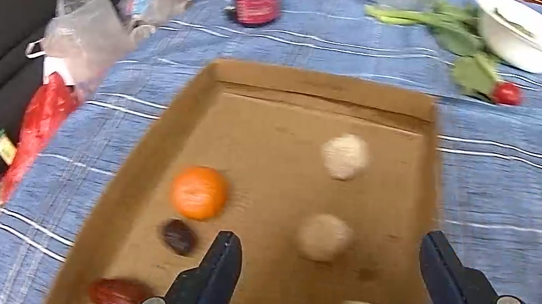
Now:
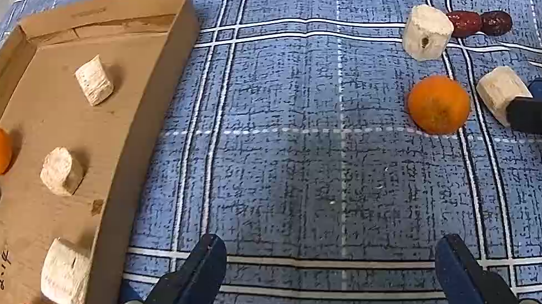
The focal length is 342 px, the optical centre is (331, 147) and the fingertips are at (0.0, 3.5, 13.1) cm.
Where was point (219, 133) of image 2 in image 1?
[466, 225]
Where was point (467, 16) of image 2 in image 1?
out of view
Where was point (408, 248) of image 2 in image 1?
out of view
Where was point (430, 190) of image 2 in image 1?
out of view
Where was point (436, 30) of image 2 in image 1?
out of view
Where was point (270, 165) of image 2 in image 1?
[506, 251]
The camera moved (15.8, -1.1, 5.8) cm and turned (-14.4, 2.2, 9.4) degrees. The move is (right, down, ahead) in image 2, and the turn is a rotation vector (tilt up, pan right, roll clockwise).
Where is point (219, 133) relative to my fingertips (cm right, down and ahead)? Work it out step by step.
In image 1: (466, 225)
Lens distortion: too large to triangulate
Depth by eye ~ 18.5 cm
Right of the camera ~ -6.3 cm
Down from the camera ~ -0.8 cm
Offset = (right, down, depth) - fingertips = (-6.3, -0.8, 18.5) - (0.0, 3.5, 13.1) = (-6.3, -4.3, 5.4) cm
Between the fingers? no
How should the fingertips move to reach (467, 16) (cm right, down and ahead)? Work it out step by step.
In image 1: out of view, so can't triangulate
Depth by eye ~ 20.9 cm
Right of the camera ~ 9.3 cm
Down from the camera ~ -8.9 cm
Offset = (right, down, depth) - fingertips = (9.3, -8.9, 20.9) - (0.0, 3.5, 13.1) = (9.3, -12.4, 7.8) cm
Between the fingers? no
